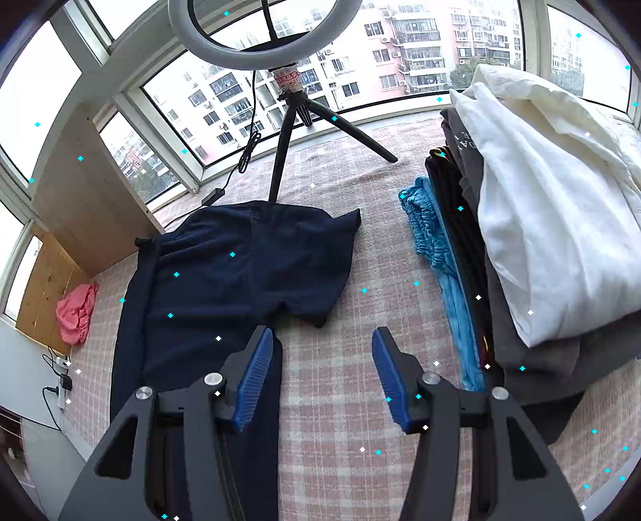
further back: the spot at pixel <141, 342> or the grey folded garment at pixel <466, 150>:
spot at pixel <141, 342>
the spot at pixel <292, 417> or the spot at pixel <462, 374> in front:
spot at pixel <462, 374>
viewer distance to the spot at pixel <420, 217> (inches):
9.4
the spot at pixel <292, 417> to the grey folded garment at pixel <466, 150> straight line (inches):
11.7
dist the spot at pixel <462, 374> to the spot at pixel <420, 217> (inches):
6.4
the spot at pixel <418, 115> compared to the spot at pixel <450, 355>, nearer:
spot at pixel <450, 355>
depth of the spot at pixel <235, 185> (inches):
18.1
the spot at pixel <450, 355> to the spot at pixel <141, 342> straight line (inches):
18.0
